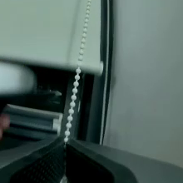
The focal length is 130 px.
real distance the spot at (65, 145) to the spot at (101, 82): 6.7 in.
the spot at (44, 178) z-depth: 3.0 in.
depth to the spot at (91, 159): 3.0 in.
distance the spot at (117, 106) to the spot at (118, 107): 0.1 in.
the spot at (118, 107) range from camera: 9.0 in.
